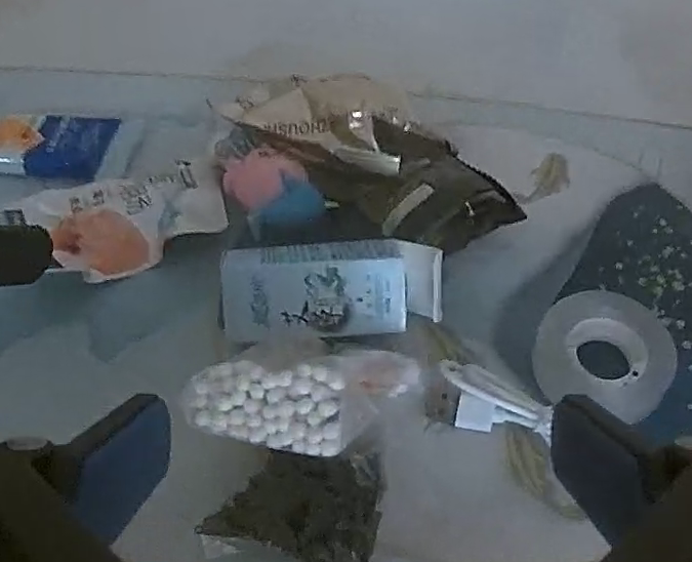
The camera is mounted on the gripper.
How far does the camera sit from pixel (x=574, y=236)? I'd estimate 32.2 centimeters.
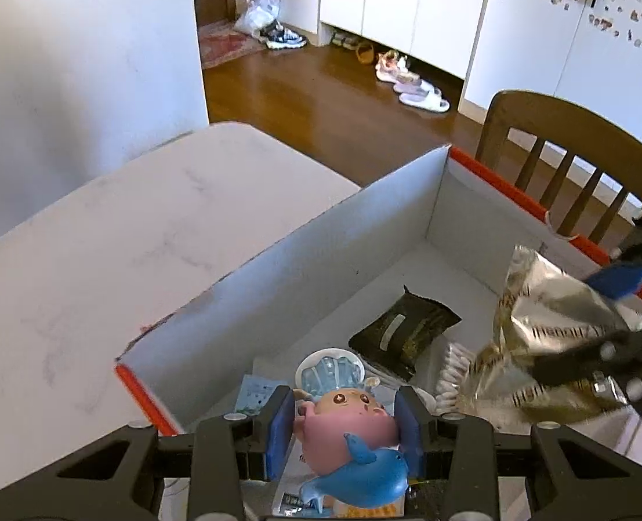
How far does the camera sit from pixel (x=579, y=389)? I'd estimate 16.4 centimeters.
